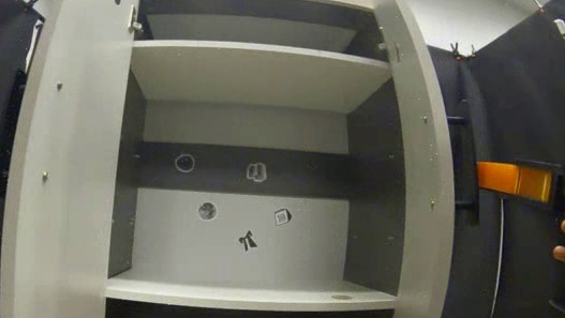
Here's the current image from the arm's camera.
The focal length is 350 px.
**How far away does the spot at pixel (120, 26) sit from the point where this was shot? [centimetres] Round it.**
~42 centimetres

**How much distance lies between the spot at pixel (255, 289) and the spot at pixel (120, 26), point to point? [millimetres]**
~520 millimetres

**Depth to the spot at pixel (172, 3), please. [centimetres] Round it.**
~58 centimetres

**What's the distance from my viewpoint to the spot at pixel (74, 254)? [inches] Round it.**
~11 inches

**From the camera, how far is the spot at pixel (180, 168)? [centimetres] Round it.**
~71 centimetres

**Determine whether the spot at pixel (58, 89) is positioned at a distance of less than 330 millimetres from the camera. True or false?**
True

